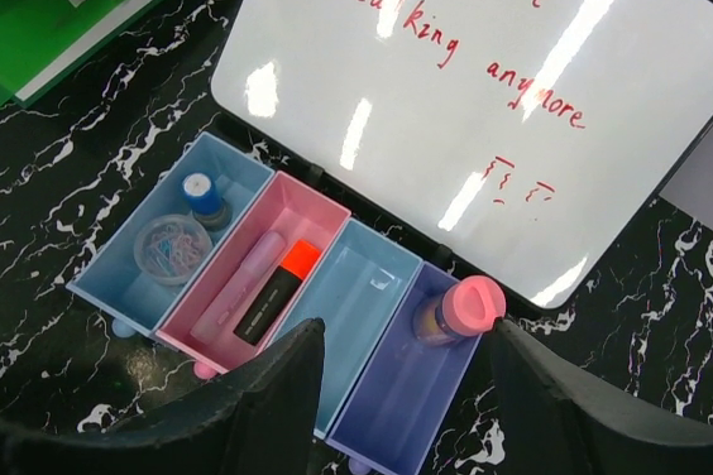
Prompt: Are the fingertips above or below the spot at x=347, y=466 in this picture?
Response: Above.

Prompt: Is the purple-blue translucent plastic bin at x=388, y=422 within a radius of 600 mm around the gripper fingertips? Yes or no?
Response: Yes.

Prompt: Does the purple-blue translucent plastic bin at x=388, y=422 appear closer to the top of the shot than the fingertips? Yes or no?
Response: No.

